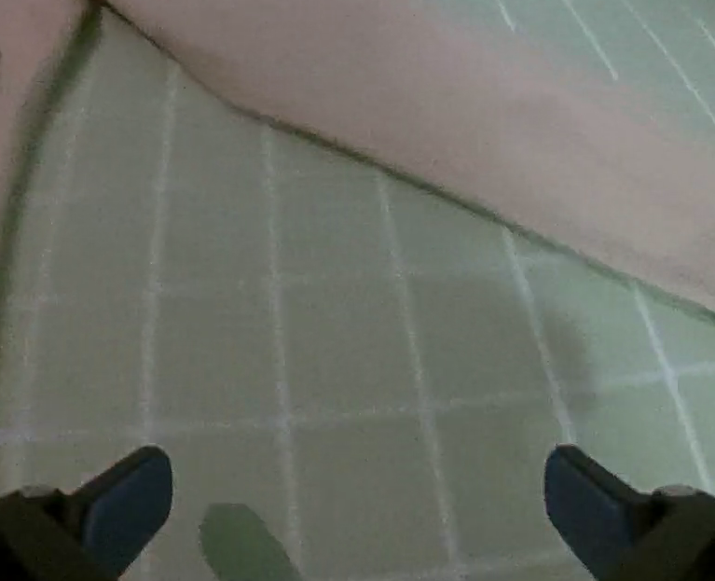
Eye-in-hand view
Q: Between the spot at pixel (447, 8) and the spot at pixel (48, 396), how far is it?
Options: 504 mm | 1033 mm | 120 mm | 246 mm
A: 246 mm
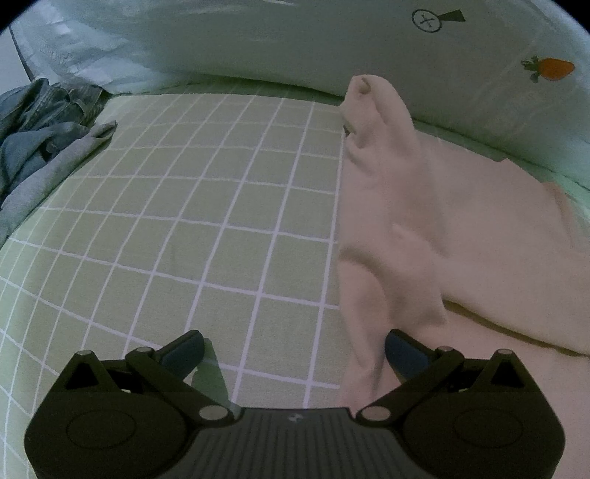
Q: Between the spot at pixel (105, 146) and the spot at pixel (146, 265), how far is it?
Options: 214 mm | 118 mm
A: 214 mm
